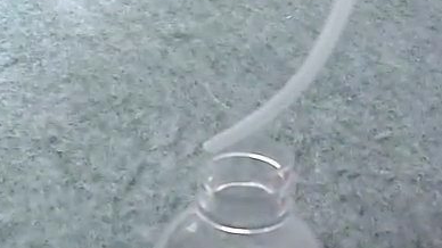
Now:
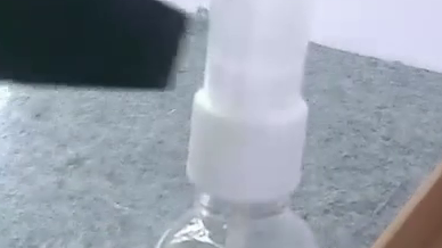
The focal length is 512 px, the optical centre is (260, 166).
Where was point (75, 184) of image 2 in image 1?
[179, 60]
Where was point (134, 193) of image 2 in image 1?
[234, 93]
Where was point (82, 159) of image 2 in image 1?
[190, 36]
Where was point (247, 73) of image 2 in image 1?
moved
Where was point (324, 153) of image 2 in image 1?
[426, 120]
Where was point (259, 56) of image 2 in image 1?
moved
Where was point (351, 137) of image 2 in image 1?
out of view
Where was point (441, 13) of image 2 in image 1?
out of view
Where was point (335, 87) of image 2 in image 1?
out of view
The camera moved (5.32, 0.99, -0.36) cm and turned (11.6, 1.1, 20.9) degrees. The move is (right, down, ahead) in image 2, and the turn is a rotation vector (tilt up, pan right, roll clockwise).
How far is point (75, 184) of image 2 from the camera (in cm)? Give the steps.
Same point in image 1: (179, 60)
Lens distortion: small
With the camera's turn undone = (179, 60) rotated by (-11.6, -1.1, -20.9) degrees = (157, 200)
Parallax in x = 157 - 75 = 82 px
Pixels from centre = 157 - 260 = -103 px
Depth = (focal length * move right - pixels from centre * move ahead) / parallax = (512 * 5.32 - (-103) * (-0.36)) / 82 = (2723.84 - 37.08) / 82 = 2686.76 / 82 = 32.8 cm
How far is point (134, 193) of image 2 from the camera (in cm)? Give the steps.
Same point in image 1: (234, 93)
Lens distortion: small
With the camera's turn undone = (234, 93) rotated by (-11.6, -1.1, -20.9) degrees = (219, 211)
Parallax in x = 219 - 134 = 85 px
Pixels from centre = 219 - 260 = -41 px
Depth = (focal length * move right - pixels from centre * move ahead) / parallax = (512 * 5.32 - (-41) * (-0.36)) / 85 = (2723.84 - 14.76) / 85 = 2709.08 / 85 = 31.9 cm
